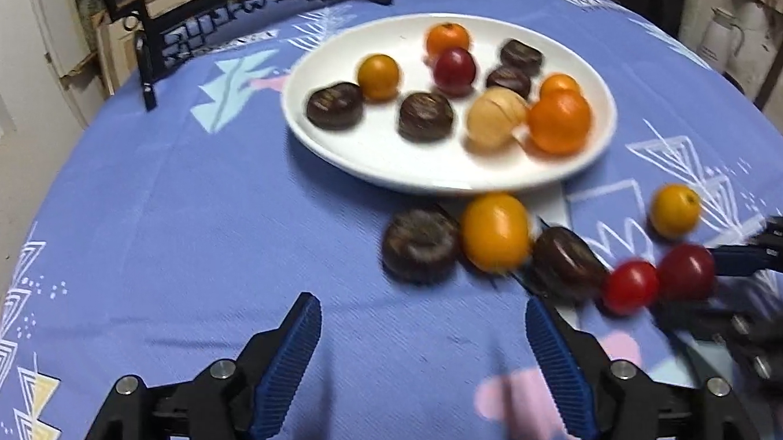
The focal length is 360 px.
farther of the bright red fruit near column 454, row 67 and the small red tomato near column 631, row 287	The bright red fruit
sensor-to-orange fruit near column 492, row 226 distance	0.166 metres
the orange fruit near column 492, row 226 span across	0.034 metres
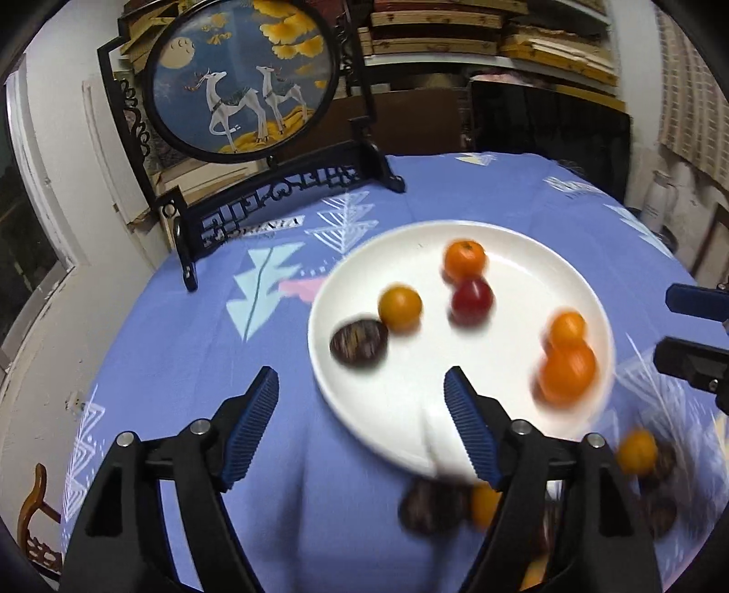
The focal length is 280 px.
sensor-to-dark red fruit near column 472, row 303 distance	0.205 metres
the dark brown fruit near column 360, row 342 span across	0.042 metres
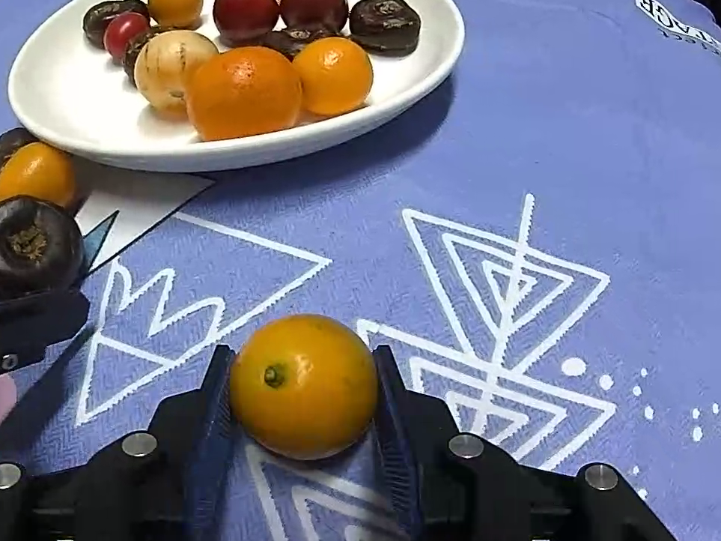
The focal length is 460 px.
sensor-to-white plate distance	0.229 metres
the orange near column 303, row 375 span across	0.033 metres
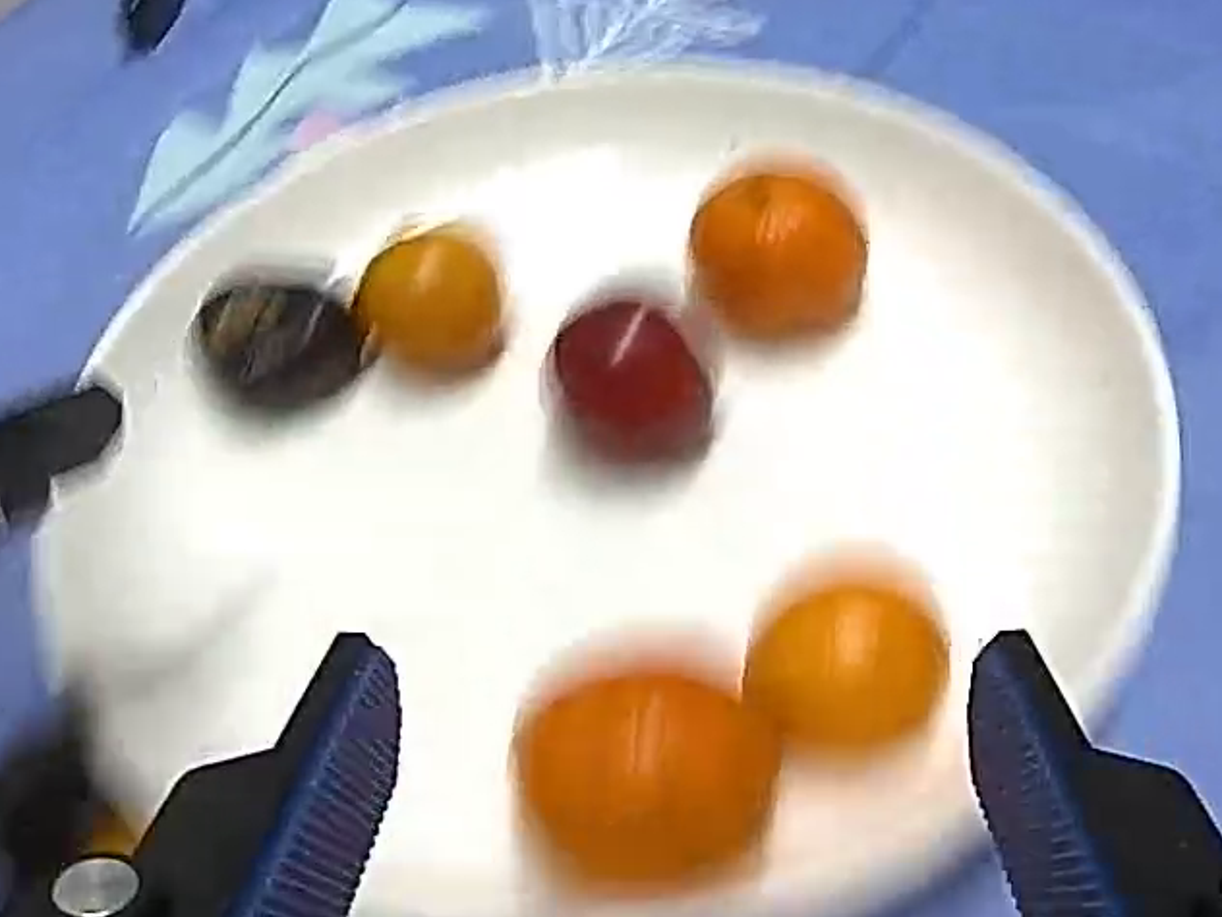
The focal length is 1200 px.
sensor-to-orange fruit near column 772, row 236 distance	0.278 metres
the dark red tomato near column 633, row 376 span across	0.031 metres
